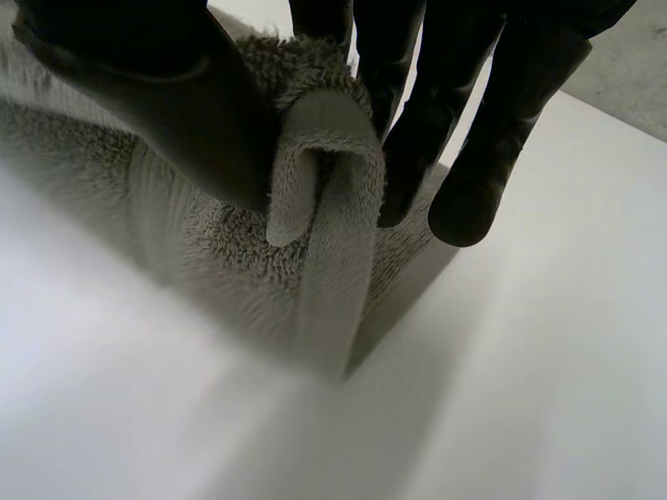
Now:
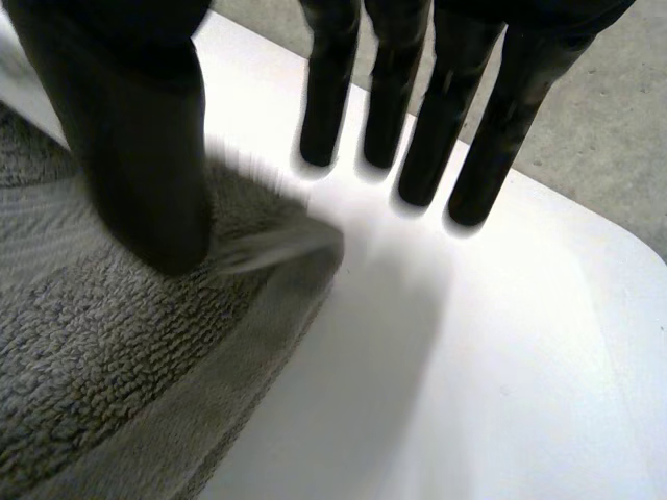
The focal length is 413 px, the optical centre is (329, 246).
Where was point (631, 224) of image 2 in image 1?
out of view
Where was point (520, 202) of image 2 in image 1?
[641, 160]
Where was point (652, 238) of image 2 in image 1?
out of view
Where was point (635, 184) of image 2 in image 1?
out of view
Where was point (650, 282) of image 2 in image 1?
out of view
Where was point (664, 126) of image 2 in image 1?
out of view
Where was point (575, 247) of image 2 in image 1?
out of view
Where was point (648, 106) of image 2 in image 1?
out of view
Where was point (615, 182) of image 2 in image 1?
out of view
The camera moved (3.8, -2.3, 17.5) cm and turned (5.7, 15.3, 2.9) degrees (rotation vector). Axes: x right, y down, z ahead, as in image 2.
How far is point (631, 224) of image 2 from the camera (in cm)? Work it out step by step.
In image 1: out of view, so can't triangulate
Depth ≈ 47.6 cm
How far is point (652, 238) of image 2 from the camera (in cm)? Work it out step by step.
In image 1: out of view, so can't triangulate
Depth ≈ 47.4 cm
